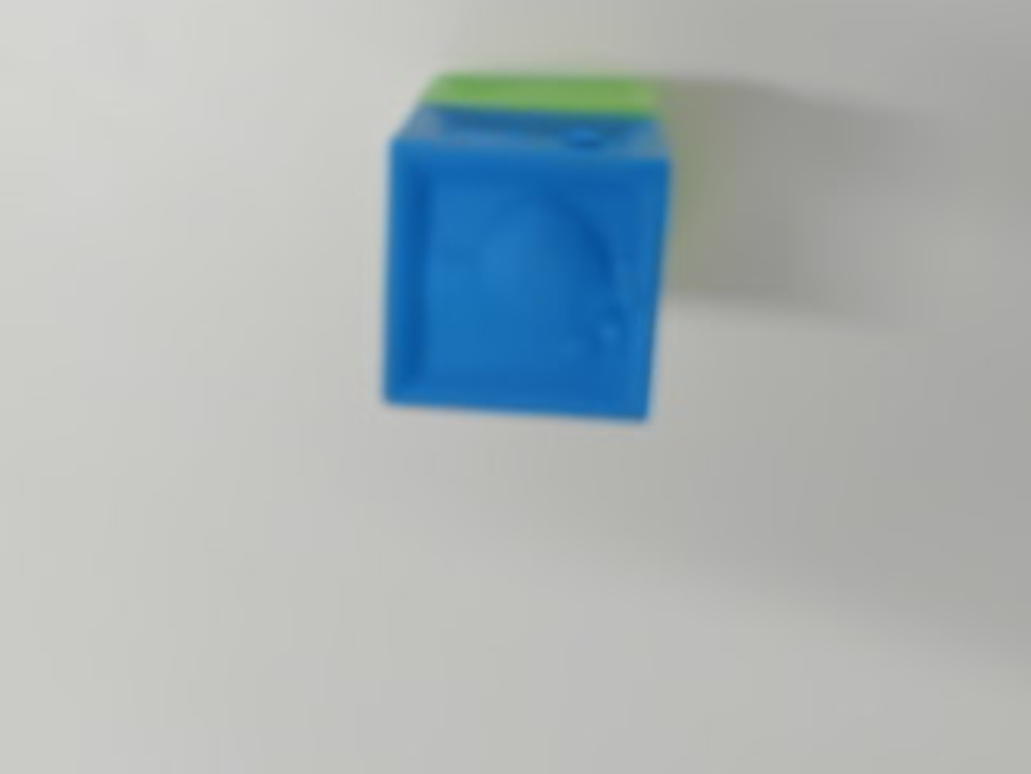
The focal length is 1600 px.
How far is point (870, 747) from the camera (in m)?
0.454
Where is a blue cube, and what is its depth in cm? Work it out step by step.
Pixel: (528, 207)
Endpoints: (391, 242), (661, 251)
Apparent span = sqrt((661 - 391)**2 + (251 - 242)**2) = 270 px
Real span ~ 5.2 cm
Depth = focal length * real span / apparent span = 1600 * 5.2 / 270 = 30.8 cm
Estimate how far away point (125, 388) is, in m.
0.427
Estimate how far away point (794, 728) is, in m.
0.453
